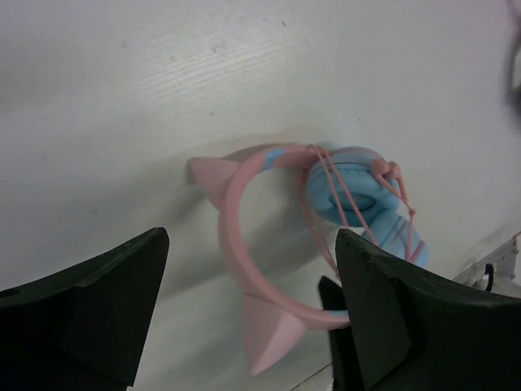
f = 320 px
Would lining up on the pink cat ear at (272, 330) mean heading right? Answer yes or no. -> yes
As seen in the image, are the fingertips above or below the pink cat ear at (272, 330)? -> above
